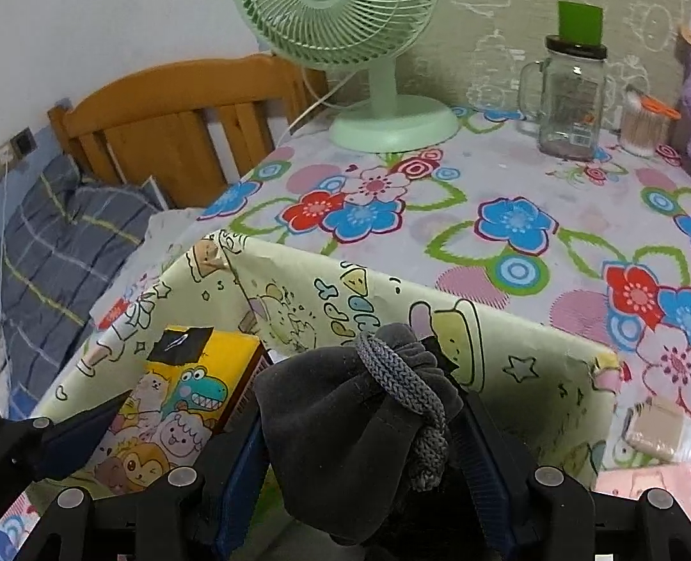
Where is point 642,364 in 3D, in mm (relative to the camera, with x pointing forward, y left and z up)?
(199, -193, -53)

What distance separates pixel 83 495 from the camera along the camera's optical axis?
6.3 cm

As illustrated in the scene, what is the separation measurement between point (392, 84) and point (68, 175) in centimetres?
102.5

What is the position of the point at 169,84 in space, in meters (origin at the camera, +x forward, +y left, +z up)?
(0.686, 0.365, 0.407)

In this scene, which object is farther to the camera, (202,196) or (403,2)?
(202,196)

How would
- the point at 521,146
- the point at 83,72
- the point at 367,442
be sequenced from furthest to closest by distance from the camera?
the point at 83,72 > the point at 521,146 > the point at 367,442

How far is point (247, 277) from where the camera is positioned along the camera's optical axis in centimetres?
19.9

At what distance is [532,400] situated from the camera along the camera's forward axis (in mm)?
133

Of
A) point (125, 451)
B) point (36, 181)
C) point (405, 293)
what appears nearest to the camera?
point (125, 451)

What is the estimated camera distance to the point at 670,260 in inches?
10.14

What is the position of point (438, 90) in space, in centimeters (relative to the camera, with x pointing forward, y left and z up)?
(54.5, -13.9, 29.4)

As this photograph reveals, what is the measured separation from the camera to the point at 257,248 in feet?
0.594

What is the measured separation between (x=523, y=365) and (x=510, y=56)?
0.510 metres

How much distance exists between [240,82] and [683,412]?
74.5cm

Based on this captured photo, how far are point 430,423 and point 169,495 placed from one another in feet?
0.207

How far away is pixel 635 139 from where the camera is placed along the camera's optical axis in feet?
1.266

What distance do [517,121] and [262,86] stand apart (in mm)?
423

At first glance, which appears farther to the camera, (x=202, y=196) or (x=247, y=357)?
(x=202, y=196)

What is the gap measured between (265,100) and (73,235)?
56.7 centimetres

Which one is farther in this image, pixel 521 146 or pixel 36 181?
pixel 36 181

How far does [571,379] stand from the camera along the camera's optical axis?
11.7 centimetres

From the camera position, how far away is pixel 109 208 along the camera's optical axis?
0.812 meters

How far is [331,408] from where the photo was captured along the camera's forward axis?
0.095 metres
